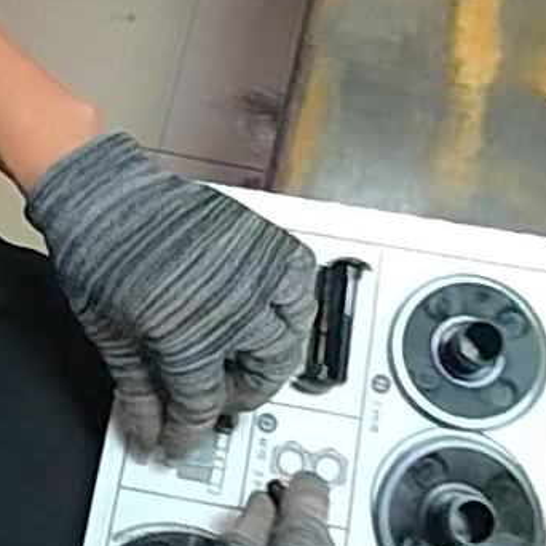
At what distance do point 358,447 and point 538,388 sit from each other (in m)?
0.09

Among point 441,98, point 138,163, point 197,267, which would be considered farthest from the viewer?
point 441,98

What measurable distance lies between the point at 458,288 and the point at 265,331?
124 mm

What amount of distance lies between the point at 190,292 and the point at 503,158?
20.6cm

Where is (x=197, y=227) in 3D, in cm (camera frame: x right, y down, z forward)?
(-3.1, -1.8, 35.8)

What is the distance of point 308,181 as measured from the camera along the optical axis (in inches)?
18.01

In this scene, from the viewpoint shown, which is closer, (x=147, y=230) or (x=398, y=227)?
(x=147, y=230)

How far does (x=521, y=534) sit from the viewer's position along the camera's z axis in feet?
1.34

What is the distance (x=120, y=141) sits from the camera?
0.38 meters

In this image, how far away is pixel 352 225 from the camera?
446 millimetres

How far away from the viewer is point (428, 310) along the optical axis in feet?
1.42

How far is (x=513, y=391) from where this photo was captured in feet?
1.39

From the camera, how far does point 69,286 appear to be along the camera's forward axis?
0.37 metres

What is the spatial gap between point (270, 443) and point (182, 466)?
42mm

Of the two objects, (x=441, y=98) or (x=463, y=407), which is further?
(x=441, y=98)

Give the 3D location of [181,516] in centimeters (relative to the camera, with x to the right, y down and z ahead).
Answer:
(-4.2, 10.9, 40.5)

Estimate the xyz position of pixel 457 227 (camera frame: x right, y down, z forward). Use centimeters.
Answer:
(9.1, -2.3, 44.9)

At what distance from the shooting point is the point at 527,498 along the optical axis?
1.358ft

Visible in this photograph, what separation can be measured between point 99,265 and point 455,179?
0.663 feet

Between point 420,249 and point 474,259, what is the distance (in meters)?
0.03

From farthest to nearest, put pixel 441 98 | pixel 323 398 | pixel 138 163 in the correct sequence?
pixel 441 98, pixel 323 398, pixel 138 163

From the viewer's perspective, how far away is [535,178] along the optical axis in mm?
466
